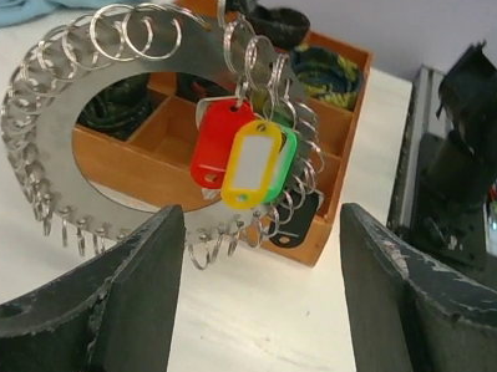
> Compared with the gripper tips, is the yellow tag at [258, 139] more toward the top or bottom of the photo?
The yellow tag at [258, 139] is closer to the top edge than the gripper tips.
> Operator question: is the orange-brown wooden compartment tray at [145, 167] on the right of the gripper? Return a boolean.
False
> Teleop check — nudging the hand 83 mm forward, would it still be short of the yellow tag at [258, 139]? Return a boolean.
False
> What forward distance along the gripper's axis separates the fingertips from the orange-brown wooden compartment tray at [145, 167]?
I'd say 15.3 cm.
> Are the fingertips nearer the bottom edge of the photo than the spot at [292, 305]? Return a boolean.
False.
